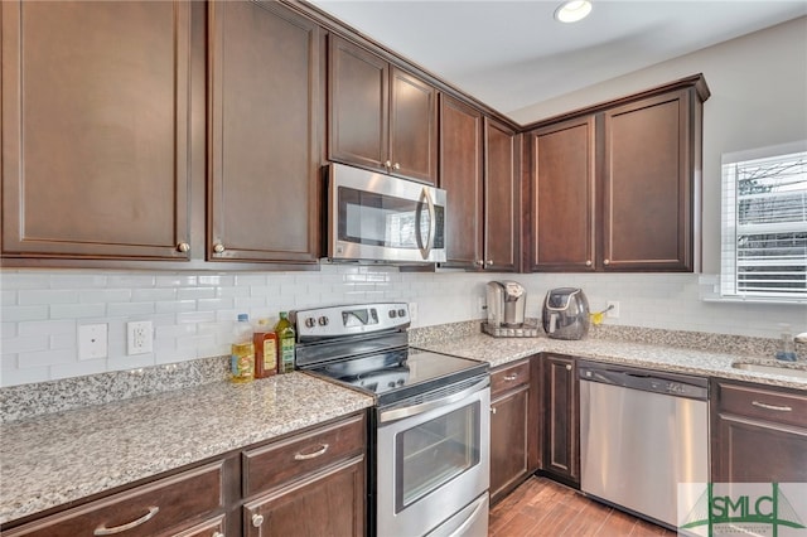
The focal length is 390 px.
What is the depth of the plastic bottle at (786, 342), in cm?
211.1
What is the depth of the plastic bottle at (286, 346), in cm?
178.6
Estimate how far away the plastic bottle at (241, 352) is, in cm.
165.1
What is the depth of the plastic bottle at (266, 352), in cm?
171.2
